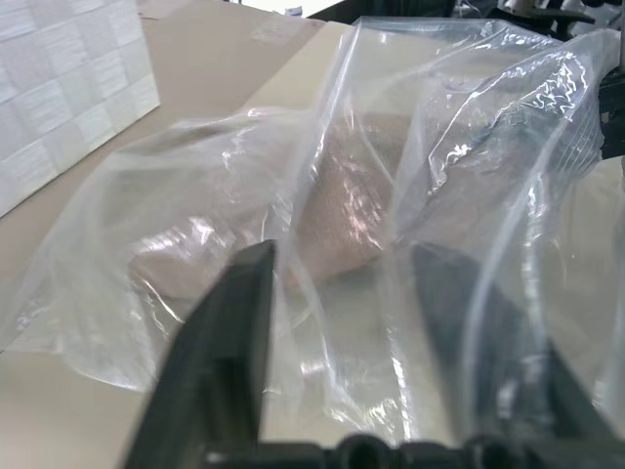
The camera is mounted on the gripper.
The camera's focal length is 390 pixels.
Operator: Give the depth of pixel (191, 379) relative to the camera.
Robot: Estimated at 0.068 m.
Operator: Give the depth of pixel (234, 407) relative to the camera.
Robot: Estimated at 0.074 m.
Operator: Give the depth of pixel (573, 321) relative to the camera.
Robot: Estimated at 0.151 m.
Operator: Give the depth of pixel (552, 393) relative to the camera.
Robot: Estimated at 0.069 m.
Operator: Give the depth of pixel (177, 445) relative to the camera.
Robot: Estimated at 0.057 m.
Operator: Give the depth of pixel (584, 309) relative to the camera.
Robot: Estimated at 0.153 m.
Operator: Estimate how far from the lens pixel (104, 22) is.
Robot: 0.208 m.
